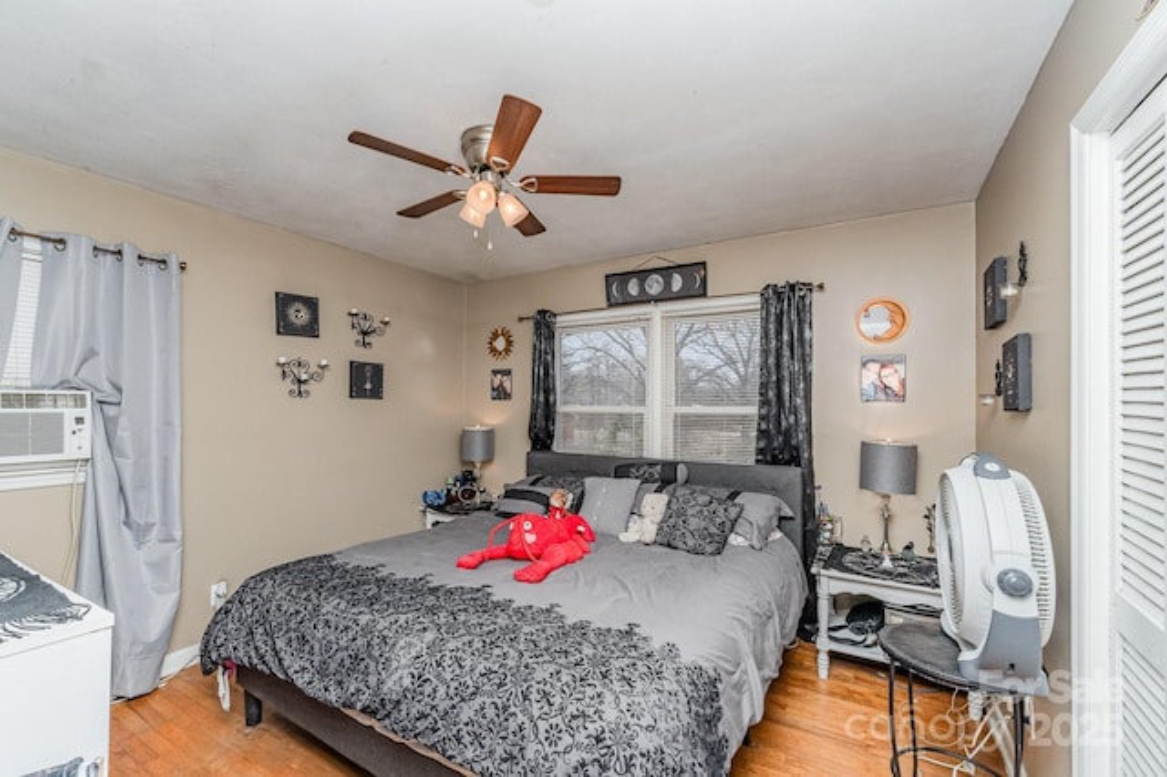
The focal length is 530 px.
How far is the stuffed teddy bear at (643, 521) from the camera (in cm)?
317.9
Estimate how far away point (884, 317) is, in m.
3.28
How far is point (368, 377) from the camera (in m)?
4.11
